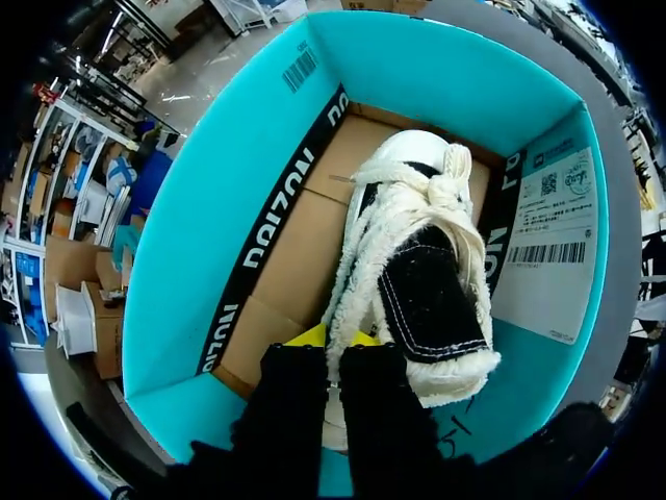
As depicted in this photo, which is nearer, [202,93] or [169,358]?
[169,358]

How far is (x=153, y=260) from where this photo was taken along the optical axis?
9.6cm

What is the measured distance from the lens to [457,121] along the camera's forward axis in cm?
15.8

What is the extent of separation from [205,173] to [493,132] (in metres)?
0.231

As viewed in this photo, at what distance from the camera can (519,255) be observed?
0.405 feet

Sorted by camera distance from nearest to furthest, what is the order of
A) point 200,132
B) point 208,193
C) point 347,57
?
point 200,132
point 208,193
point 347,57

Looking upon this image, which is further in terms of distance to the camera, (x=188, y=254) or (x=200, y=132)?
(x=188, y=254)

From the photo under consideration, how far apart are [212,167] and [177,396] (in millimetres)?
190

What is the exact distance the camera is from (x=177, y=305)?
0.398ft

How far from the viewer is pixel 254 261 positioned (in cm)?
18.4

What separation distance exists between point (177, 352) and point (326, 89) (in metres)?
0.260

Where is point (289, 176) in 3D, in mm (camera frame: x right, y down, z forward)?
(-38, -57, 178)

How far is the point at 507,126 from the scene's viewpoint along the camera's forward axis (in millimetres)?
125

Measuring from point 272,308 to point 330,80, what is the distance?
227 mm

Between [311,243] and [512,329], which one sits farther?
[311,243]

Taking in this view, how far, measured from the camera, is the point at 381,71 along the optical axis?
0.464 feet

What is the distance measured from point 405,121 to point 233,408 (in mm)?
341

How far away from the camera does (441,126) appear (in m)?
0.177

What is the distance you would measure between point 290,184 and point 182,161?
102 mm

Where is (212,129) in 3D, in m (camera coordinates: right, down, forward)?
(-0.069, -0.065, 0.099)

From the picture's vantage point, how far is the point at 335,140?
0.732 feet

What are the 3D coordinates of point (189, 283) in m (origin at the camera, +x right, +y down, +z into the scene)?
(-0.101, 0.027, 0.127)

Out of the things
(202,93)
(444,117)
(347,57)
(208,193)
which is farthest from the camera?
(202,93)
